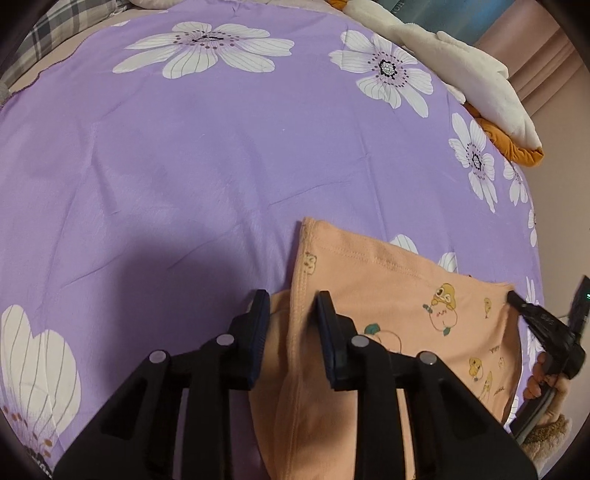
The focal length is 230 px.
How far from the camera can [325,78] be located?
25.4cm

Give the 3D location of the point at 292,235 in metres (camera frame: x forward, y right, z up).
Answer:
(0.139, -0.002, 0.004)

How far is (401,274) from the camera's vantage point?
0.149 meters

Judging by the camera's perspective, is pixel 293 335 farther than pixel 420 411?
Yes

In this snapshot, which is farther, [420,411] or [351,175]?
[351,175]

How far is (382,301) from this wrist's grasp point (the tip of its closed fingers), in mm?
56

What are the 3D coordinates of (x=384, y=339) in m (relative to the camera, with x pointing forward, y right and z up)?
(0.121, 0.053, -0.059)

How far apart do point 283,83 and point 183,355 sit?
263mm

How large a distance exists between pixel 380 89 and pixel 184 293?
0.397 meters

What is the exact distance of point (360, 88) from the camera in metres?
0.281

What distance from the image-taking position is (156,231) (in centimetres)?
10.7

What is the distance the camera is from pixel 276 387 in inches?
3.56

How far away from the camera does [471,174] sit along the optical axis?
0.349m

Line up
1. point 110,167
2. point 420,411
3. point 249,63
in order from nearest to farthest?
point 420,411 → point 110,167 → point 249,63

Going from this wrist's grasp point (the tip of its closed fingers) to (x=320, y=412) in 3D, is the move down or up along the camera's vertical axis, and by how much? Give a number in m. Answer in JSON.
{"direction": "down", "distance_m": 0.048}

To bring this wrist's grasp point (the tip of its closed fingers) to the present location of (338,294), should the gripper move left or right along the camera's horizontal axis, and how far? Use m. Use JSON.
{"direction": "right", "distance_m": 0.025}

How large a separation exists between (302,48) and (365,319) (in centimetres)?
39.5

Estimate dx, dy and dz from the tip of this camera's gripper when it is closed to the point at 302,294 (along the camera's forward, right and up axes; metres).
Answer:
(-0.016, 0.004, 0.007)

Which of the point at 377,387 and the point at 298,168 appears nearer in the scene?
the point at 377,387

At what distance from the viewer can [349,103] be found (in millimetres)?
244

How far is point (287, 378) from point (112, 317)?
0.093 metres

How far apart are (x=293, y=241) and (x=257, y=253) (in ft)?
0.079

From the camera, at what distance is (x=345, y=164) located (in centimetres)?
18.8

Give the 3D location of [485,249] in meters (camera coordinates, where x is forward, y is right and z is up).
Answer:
(0.258, 0.293, -0.013)

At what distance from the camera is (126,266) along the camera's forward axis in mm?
94

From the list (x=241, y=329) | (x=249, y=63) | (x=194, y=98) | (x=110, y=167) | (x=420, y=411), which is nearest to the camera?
(x=420, y=411)

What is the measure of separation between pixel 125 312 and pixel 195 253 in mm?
51
